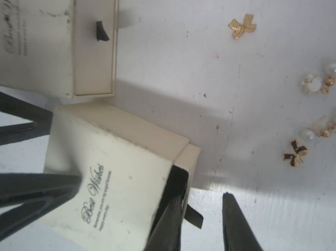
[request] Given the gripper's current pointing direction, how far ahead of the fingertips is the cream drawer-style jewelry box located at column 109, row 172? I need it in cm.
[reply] ~0.6 cm
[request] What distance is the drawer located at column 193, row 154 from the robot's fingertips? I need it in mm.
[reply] ~25 mm
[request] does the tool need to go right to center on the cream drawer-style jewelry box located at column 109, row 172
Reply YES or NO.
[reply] NO
